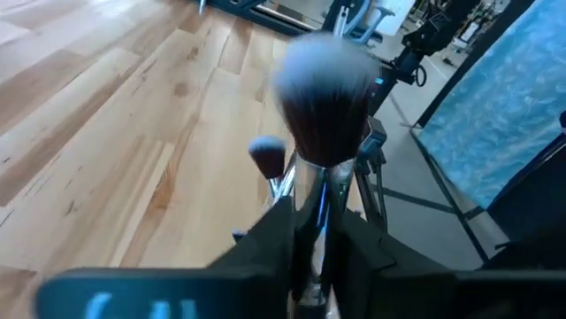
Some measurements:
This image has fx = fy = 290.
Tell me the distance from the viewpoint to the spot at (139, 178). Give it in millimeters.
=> about 264 millimeters
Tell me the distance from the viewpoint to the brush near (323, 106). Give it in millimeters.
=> about 65 millimeters
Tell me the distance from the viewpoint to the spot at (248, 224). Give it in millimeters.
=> about 272 millimeters
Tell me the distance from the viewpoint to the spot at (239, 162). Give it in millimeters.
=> about 329 millimeters
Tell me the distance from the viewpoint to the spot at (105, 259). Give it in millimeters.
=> about 205 millimeters
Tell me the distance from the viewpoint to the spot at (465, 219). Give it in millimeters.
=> about 2035 millimeters
